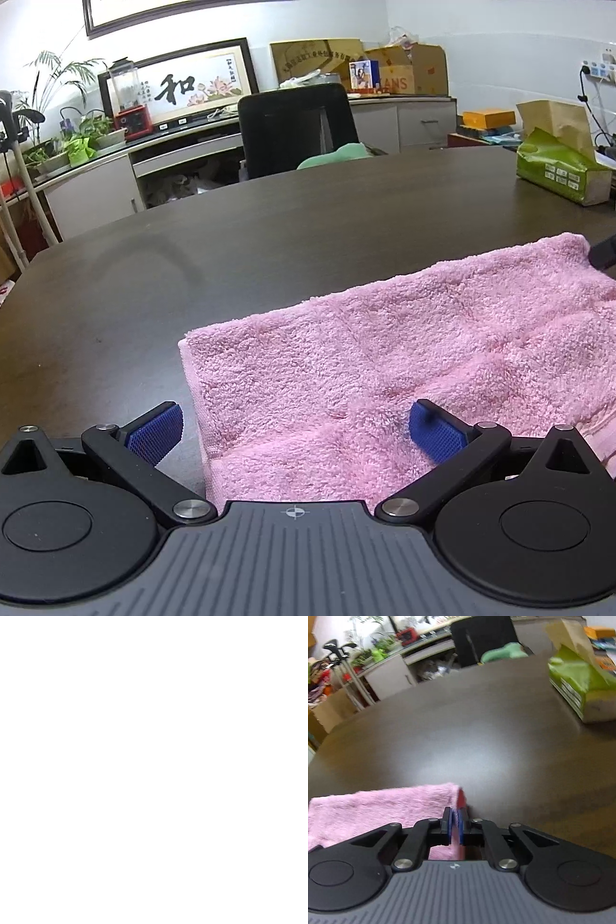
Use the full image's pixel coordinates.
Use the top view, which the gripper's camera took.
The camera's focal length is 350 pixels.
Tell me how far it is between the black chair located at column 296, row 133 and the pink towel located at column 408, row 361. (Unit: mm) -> Approximately 1304 mm.
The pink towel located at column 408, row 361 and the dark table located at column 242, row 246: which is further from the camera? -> That's the dark table.
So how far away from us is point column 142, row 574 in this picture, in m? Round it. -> About 0.04 m from the camera.
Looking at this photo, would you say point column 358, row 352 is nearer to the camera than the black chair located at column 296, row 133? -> yes
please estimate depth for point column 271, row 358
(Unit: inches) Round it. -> Depth: 7 in.
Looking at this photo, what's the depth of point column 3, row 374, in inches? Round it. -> 9 in from the camera.
